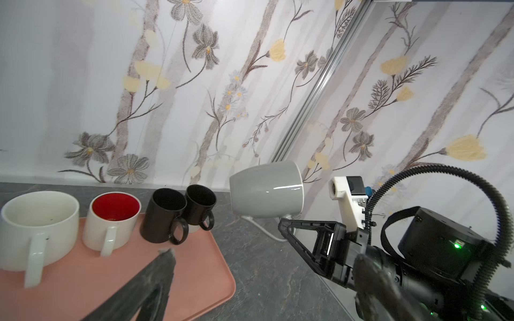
Query: Suppose a toy car drives from the black mug at pixel (152,233) straight to the photo's right side. Does it have to cross the middle of the photo?
Result: yes
Query: Which way should the camera pan to bring the black mug at pixel (152,233) to the middle of the frame: left or right?
Result: left
